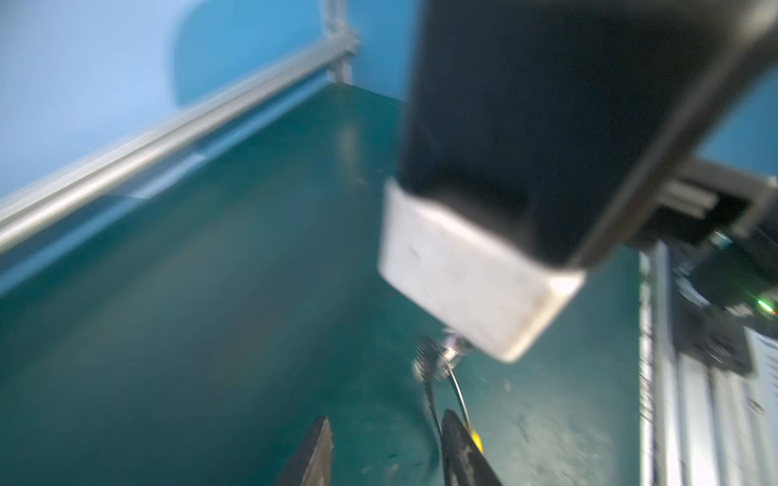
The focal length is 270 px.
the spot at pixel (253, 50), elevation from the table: 10.1 centimetres
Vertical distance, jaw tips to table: 19.0 centimetres
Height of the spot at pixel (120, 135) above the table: 7.5 centimetres
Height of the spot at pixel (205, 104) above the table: 7.6 centimetres
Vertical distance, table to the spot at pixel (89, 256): 0.0 centimetres
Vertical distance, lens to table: 29.6 centimetres
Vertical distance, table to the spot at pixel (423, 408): 0.0 centimetres
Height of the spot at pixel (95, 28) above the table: 17.8 centimetres
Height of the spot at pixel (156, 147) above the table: 5.9 centimetres
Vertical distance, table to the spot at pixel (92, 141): 8.2 centimetres
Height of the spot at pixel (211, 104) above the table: 7.5 centimetres
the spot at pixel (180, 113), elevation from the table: 7.5 centimetres
